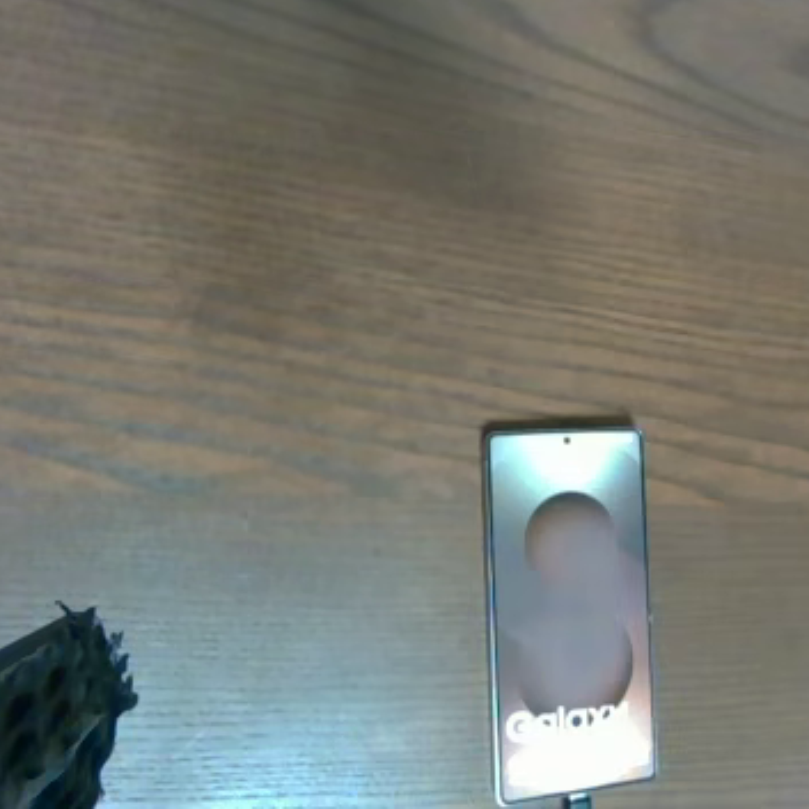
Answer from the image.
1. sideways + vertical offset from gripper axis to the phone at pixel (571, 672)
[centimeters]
Move the gripper 4.4 cm to the right and 18.3 cm down.
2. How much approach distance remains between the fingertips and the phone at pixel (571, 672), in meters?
0.173 m ahead.
